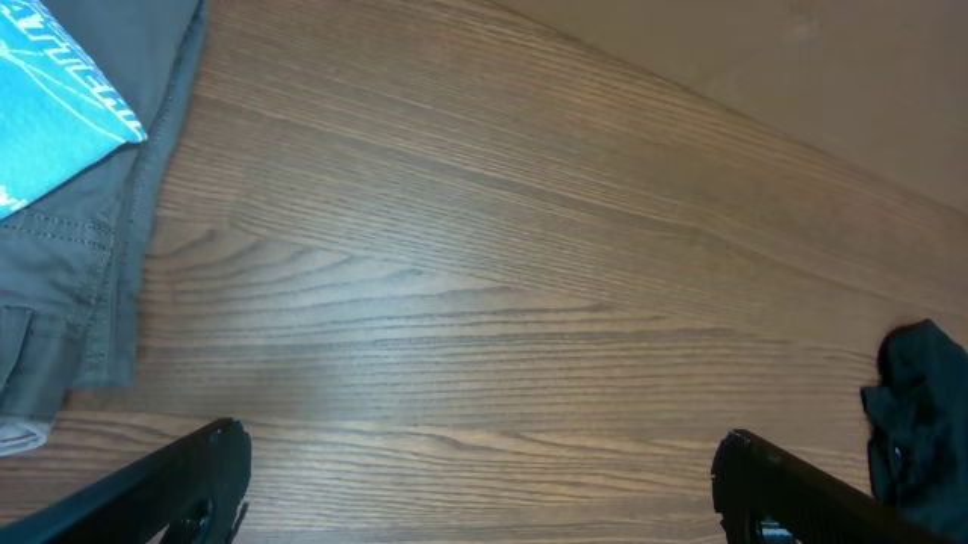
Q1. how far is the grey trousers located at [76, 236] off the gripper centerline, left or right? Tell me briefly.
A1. That's 19.6 centimeters to the left.

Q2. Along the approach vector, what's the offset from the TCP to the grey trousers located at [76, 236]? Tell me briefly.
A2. About 14.6 centimeters, forward only.

